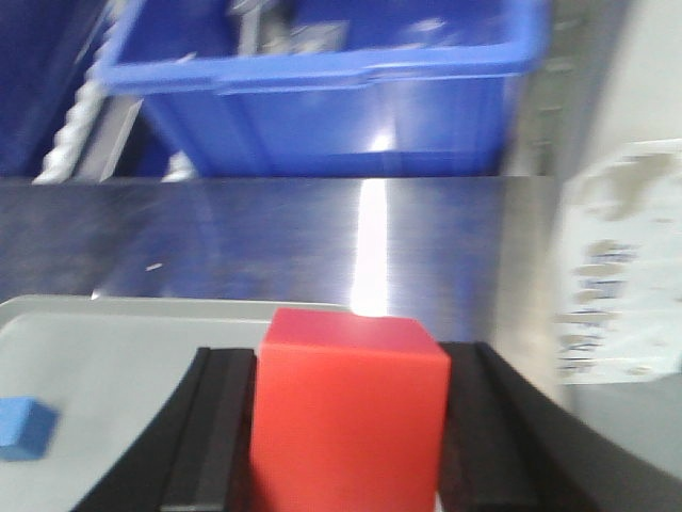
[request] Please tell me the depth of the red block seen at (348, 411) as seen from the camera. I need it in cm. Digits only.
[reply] 9.5
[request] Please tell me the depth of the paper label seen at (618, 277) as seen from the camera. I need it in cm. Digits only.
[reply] 89.7
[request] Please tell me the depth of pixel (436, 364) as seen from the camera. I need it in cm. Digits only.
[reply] 9.7
